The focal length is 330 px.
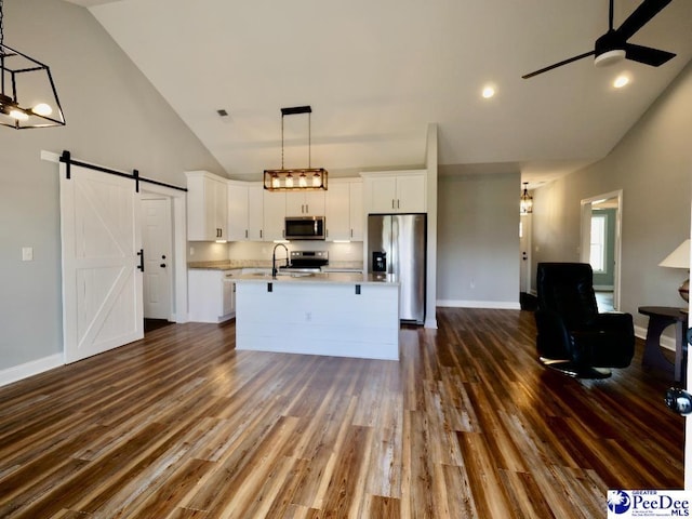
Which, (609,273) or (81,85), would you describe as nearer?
(81,85)

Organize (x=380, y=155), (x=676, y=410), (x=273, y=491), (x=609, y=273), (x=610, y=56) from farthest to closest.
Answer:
1. (x=609, y=273)
2. (x=380, y=155)
3. (x=610, y=56)
4. (x=273, y=491)
5. (x=676, y=410)

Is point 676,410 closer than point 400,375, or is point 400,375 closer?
point 676,410

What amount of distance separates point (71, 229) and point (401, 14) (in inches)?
164

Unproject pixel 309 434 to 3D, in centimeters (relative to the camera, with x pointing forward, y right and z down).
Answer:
(216, -24, 114)

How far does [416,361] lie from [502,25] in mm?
3751

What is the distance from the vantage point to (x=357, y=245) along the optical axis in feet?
20.2

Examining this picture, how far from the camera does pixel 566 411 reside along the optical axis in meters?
2.46

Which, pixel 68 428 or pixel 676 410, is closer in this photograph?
pixel 676 410

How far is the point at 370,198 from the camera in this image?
17.6 feet

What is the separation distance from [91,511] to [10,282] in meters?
2.55

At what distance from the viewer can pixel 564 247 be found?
705 centimetres

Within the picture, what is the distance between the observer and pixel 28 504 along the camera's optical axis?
1589 millimetres

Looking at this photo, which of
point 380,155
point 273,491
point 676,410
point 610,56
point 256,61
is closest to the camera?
point 676,410

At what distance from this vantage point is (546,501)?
1.59 metres

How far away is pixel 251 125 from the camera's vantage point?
17.4 ft

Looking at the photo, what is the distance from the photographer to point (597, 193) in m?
5.70

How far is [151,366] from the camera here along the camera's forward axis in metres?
3.42

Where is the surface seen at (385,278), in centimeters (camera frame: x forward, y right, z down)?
(377, 45, 22)

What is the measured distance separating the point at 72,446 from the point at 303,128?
4704 mm

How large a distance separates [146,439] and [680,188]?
5.78 meters

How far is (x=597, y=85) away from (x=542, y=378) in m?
3.78

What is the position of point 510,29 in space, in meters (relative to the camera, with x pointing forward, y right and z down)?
(3.62, 1.81, -2.52)
